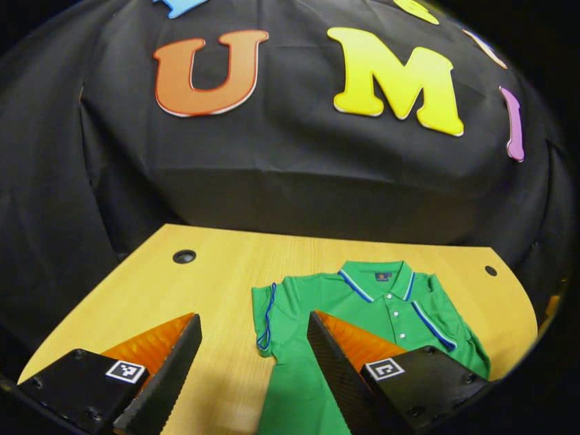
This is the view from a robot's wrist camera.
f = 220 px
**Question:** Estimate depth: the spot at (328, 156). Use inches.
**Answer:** 18.0

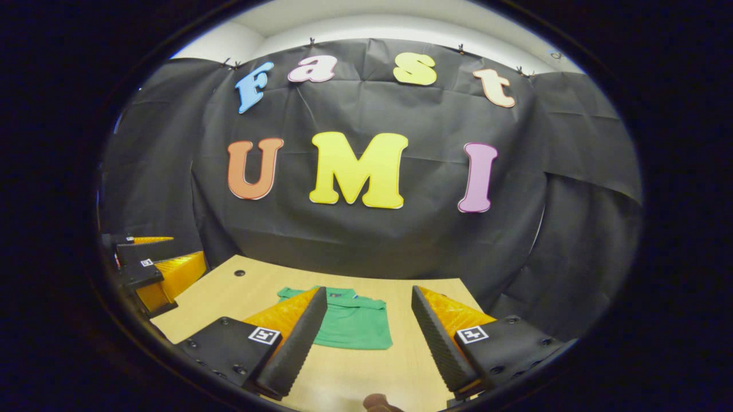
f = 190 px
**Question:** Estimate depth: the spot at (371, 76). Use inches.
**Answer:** 23.0

